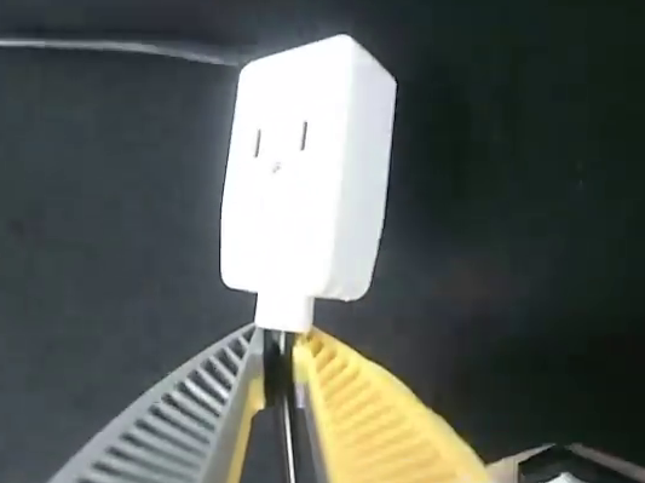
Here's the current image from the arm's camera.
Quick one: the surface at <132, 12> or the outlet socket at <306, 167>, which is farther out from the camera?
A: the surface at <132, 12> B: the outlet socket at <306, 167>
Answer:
A: the surface at <132, 12>
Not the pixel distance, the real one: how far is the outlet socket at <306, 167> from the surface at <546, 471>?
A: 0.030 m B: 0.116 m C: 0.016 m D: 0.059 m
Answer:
B: 0.116 m
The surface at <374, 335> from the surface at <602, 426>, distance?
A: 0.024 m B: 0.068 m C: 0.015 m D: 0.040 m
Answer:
B: 0.068 m
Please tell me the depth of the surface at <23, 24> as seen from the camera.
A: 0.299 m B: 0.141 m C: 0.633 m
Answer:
B: 0.141 m
